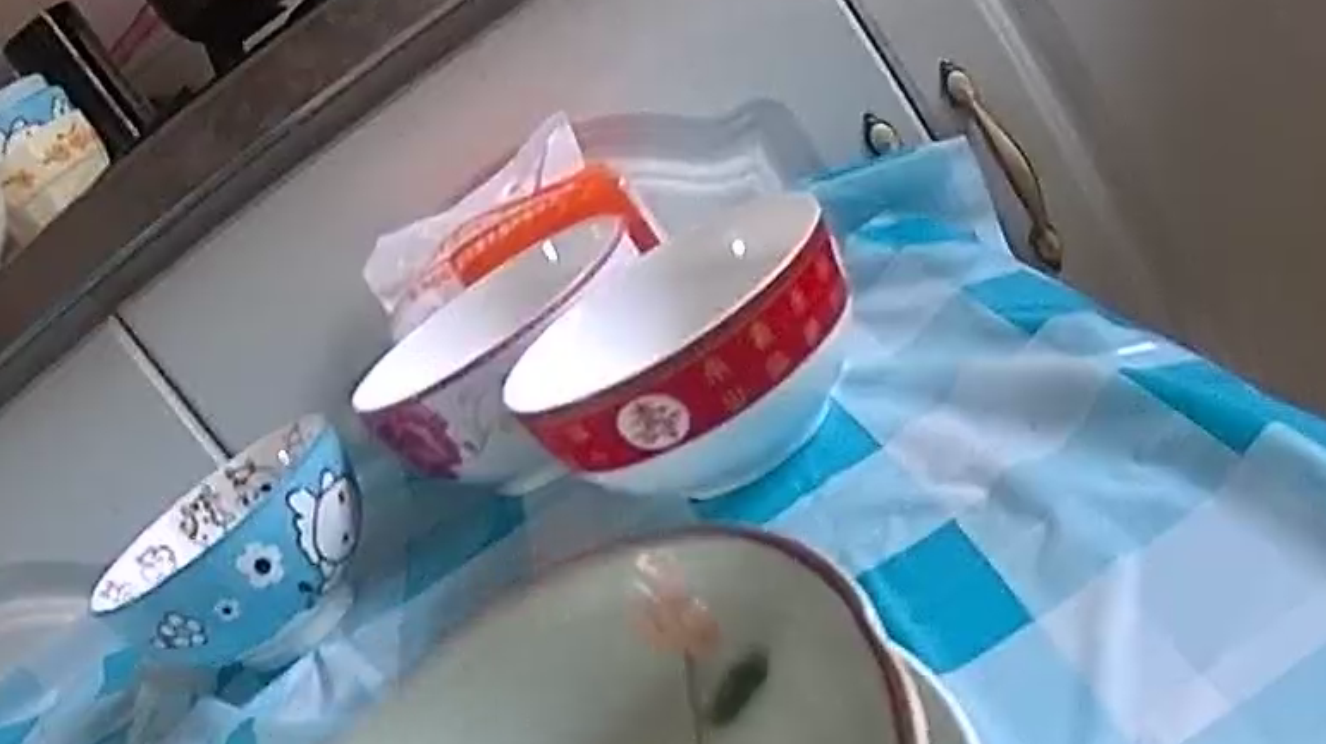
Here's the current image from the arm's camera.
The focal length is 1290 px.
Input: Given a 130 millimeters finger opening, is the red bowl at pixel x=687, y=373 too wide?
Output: Nope
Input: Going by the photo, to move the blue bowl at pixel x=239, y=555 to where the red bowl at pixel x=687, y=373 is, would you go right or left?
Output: right
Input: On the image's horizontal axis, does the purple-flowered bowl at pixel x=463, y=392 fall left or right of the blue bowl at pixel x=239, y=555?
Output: right
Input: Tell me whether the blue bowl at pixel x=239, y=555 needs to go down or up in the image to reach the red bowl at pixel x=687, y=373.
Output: up
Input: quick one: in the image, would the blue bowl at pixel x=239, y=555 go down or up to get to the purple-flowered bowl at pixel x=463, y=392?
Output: up
